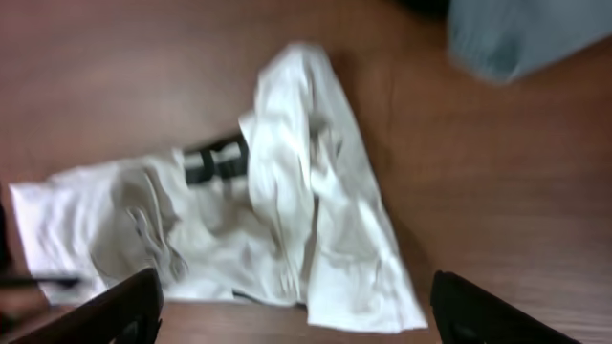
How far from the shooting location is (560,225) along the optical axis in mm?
230

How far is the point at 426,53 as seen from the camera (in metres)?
0.238

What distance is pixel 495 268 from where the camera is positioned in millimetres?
248

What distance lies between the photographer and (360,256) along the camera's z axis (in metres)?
0.246

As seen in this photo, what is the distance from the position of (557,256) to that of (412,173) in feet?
0.404

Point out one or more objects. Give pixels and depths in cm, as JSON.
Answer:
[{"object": "shirt", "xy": [288, 210], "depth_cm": 24.1}]

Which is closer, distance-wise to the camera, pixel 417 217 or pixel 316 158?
pixel 316 158

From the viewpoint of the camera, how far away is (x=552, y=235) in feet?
0.762

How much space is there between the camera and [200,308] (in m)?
0.345

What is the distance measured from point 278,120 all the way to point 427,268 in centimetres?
17.7

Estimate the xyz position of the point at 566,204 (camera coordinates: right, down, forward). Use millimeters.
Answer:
(194, 25, 227)

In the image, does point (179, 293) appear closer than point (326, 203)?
No

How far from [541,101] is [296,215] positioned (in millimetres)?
197

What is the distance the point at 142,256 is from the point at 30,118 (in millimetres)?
238

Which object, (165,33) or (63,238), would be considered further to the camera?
(63,238)

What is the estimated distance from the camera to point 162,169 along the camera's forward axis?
12.09 inches

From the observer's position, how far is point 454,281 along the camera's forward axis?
0.083 meters

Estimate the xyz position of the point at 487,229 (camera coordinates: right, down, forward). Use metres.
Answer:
(0.146, 0.047, 0.245)
